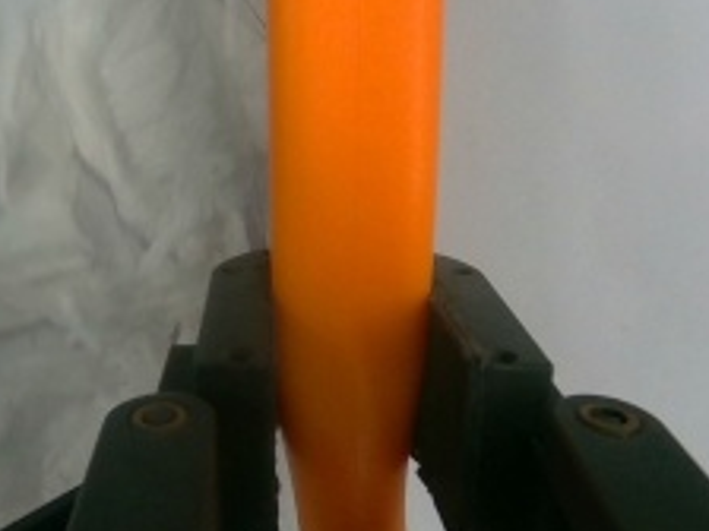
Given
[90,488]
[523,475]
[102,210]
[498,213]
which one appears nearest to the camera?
[90,488]

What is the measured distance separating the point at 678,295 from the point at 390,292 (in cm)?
13.5

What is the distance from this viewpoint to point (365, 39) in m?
0.082

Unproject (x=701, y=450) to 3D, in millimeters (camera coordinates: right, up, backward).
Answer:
(94, -51, -199)

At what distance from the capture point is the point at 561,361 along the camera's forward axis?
18.7cm

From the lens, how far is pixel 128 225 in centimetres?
15.6

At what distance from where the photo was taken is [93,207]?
153 mm

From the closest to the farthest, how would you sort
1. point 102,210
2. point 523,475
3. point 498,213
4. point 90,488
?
point 90,488, point 523,475, point 102,210, point 498,213

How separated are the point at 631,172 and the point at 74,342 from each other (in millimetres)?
149

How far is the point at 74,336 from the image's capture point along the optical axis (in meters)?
0.153

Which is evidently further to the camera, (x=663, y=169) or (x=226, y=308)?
(x=663, y=169)

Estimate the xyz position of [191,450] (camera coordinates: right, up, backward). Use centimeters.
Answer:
(-1.6, -1.8, -6.5)

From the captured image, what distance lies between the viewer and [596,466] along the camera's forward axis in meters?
0.066

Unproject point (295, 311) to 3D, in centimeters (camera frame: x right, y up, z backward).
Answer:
(-0.8, -0.6, -9.0)

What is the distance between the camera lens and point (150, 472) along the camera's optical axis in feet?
0.201

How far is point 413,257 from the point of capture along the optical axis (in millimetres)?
90

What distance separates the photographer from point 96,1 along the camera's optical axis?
0.511 ft

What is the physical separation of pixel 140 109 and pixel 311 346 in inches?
3.65

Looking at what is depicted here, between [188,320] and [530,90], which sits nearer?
[188,320]

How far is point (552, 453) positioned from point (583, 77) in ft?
0.456

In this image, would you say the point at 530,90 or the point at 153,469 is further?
the point at 530,90

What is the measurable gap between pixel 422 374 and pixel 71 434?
0.100 m

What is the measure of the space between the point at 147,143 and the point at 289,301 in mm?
84
